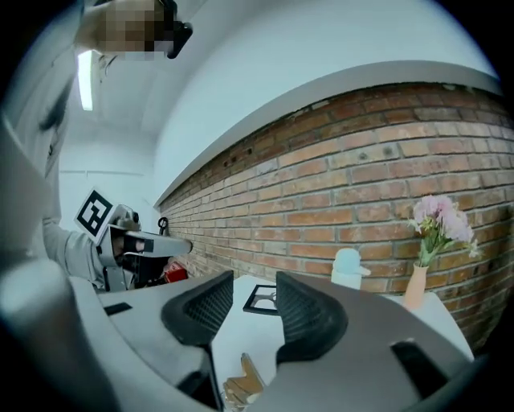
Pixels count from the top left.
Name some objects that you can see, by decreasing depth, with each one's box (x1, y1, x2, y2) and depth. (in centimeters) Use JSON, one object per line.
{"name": "red object", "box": [165, 262, 188, 283], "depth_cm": 109.5}
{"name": "black picture frame", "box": [243, 285, 279, 316], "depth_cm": 32.0}

